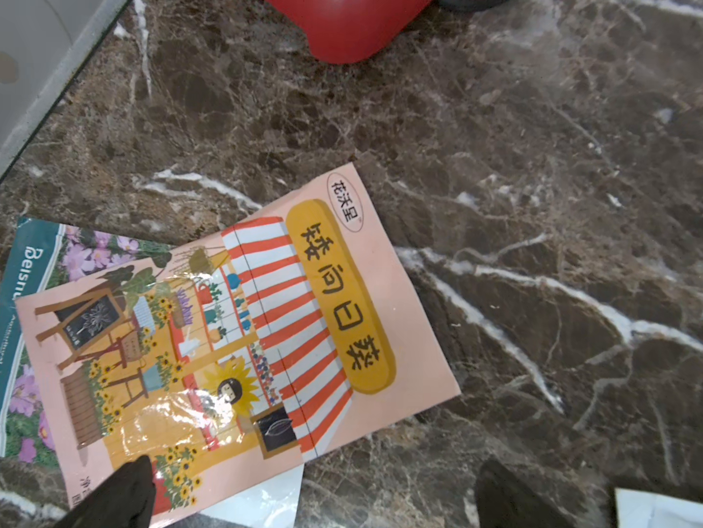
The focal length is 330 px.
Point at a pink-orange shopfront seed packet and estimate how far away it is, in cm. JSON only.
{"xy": [226, 361], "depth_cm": 15.0}
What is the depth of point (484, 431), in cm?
14.7
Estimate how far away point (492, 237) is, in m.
0.160
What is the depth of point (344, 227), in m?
0.157
